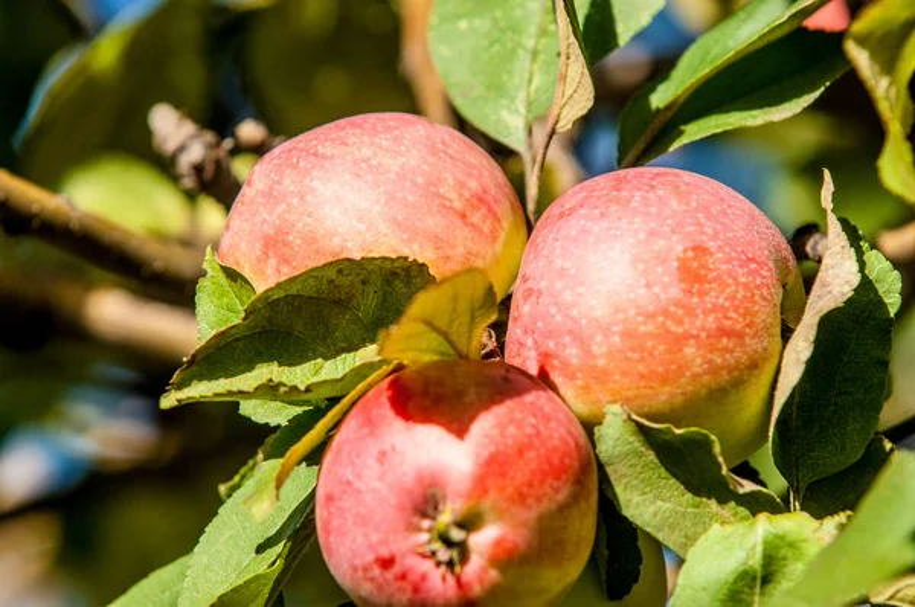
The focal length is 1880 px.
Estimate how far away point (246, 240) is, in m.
0.430
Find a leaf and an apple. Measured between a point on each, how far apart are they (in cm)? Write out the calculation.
Leaf: at (836, 362), depth ≈ 41.9 cm
Apple: at (374, 202), depth ≈ 42.0 cm
Offset in the image plane ≈ 10.9 cm
Depth offset = 42.0 - 41.9 = 0.1 cm
Total distance = √(offset in the image plane² + depth offset²) = √(10.9² + 0.1²) = 10.9 cm
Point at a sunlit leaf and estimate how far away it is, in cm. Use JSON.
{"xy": [673, 479], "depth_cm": 39.5}
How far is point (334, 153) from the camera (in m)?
0.432
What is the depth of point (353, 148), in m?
0.432
